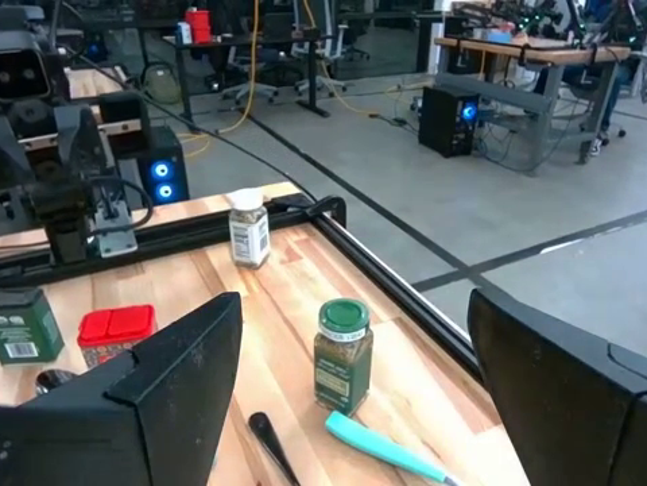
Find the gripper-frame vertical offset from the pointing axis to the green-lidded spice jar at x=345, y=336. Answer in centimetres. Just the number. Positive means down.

15.1

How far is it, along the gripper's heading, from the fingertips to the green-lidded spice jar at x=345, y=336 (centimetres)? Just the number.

22.4

